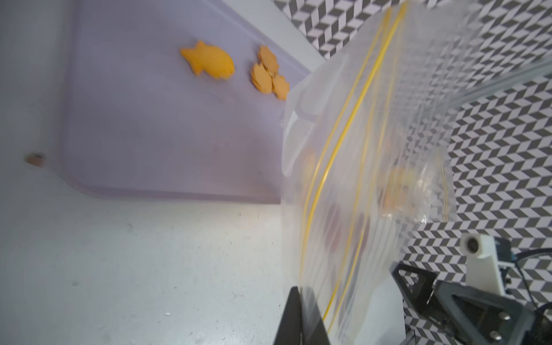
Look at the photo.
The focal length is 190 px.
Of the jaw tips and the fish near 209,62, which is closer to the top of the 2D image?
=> The fish near 209,62 is closer to the top edge than the jaw tips.
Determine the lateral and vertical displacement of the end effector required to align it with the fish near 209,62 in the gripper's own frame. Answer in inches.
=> You'd move 4.0 in left and 4.0 in up.
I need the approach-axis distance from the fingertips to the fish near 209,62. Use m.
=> Roughly 0.230 m ahead of the tips.
